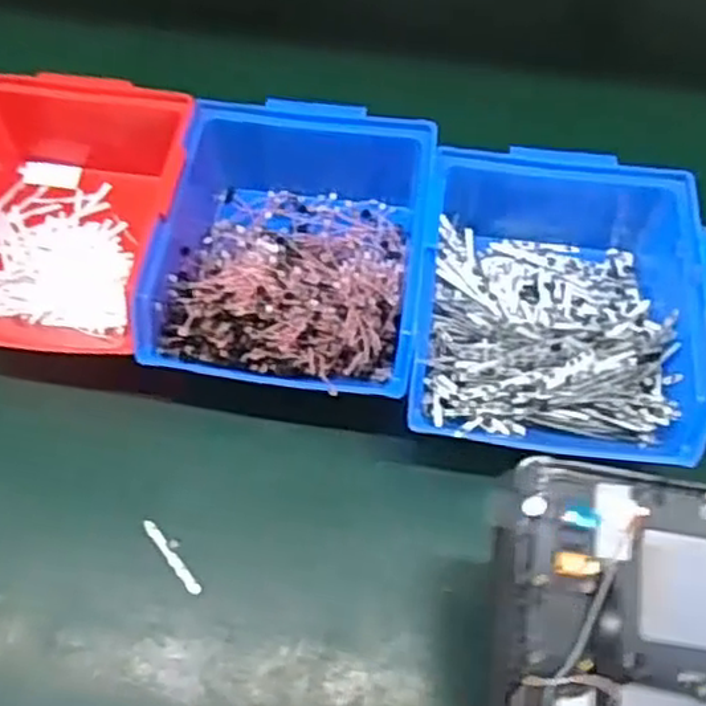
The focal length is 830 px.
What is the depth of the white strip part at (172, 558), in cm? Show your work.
Opposite edges: (147, 519), (200, 595)
True span ≈ 4.0 cm
Span in pixels = √((200 − 147)² + (595 − 519)²) = 93 px
Depth = focal length × true span / span in pixels = 830 × 4.0 / 93 = 35.7 cm
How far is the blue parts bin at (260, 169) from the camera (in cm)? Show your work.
Opposite edges: (300, 103), (267, 386)
True span ≈ 13.9 cm
Span in pixels = √((300 − 267)² + (386 − 103)²) = 285 px
Depth = focal length × true span / span in pixels = 830 × 13.9 / 285 = 40.5 cm
